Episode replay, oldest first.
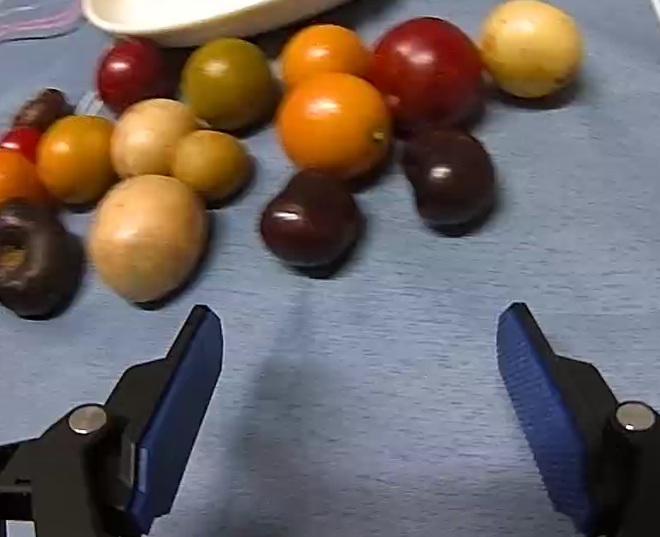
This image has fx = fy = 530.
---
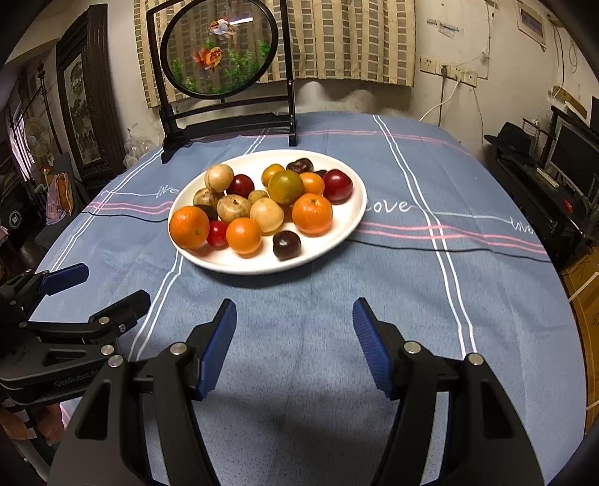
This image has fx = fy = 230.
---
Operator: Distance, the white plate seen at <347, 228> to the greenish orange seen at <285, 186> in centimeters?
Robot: That's roughly 8.1 centimetres.
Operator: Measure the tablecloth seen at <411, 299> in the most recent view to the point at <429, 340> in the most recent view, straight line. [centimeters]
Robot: Estimated: 4.4 centimetres.
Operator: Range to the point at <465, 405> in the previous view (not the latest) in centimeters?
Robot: 13.1 centimetres or so.
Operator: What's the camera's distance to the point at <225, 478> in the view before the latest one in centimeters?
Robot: The camera is 13.7 centimetres from the point at <225, 478> in the view before the latest one.
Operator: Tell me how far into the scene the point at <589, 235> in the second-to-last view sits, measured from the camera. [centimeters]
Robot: The point at <589, 235> in the second-to-last view sits about 14.5 centimetres away.
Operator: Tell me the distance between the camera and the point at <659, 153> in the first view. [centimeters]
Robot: The camera is 15.0 centimetres from the point at <659, 153> in the first view.
